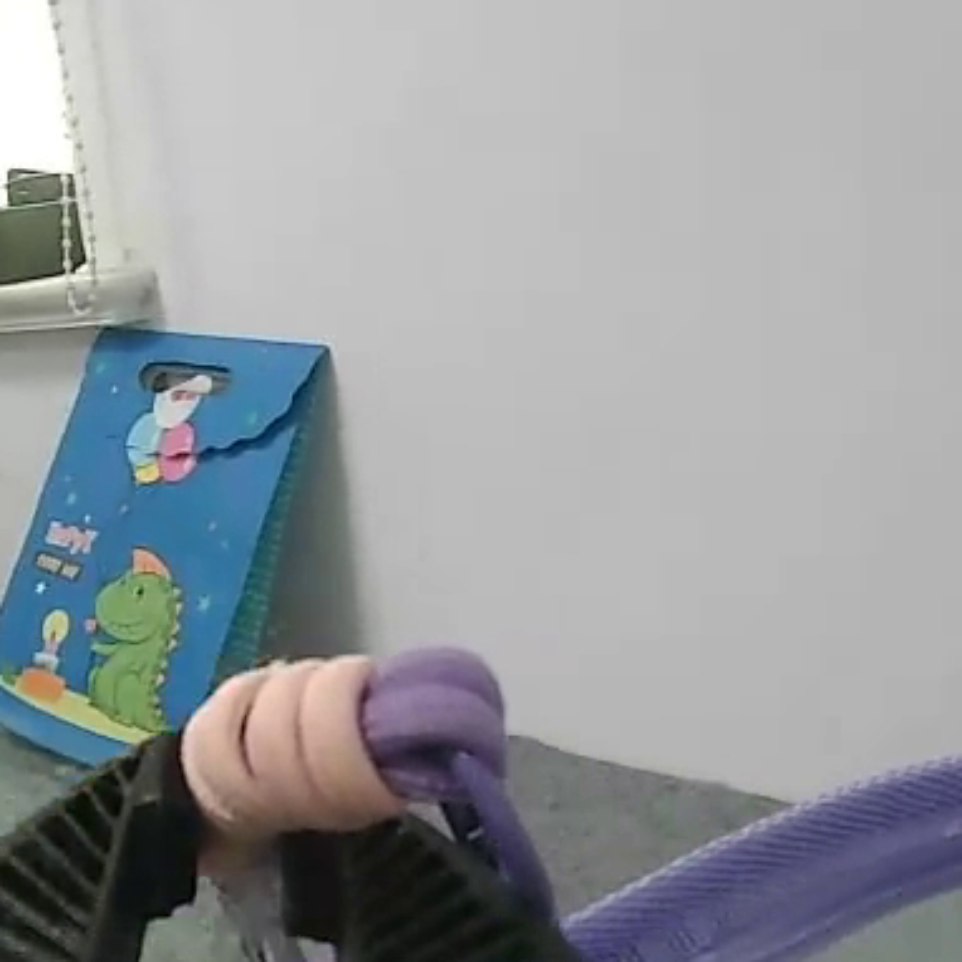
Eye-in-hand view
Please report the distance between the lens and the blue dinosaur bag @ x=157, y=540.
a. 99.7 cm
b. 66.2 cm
b.

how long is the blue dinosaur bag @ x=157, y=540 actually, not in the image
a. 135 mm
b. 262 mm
b.

